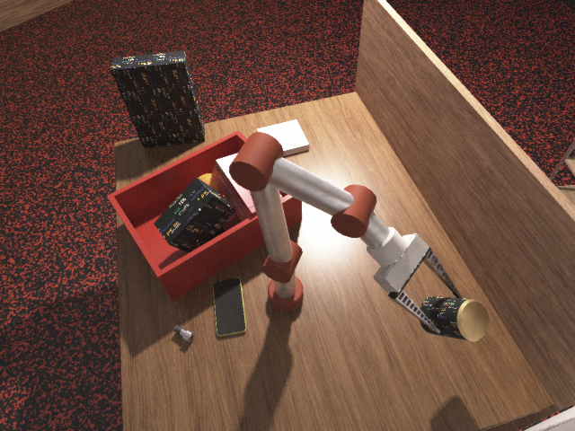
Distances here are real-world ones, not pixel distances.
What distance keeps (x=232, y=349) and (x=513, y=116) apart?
7.292 ft

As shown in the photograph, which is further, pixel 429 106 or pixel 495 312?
pixel 429 106

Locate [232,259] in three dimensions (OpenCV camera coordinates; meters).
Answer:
(-0.140, 0.111, 1.050)

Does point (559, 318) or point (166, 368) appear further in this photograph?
point (166, 368)

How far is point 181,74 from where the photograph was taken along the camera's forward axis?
3.775 feet

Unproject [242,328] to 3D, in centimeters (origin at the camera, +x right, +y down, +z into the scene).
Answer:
(-10.4, 25.8, 94.9)

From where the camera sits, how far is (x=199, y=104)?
8.451 ft

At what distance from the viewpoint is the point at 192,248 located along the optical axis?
3.335ft

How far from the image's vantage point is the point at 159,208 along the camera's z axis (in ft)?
3.880

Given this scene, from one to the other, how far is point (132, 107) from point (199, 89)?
1.543 meters

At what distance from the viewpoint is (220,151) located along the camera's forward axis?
1.191 m

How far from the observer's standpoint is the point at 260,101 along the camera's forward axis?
2.567 m

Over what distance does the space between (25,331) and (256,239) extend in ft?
4.134

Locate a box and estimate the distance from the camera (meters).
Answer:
(194, 216), 0.952 meters

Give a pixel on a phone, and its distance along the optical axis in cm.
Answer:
(229, 307), 98.1 cm

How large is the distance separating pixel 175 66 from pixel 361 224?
744mm

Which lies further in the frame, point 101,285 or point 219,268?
point 101,285

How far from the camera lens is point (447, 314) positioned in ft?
2.446

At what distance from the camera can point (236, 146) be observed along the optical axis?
1.219 meters
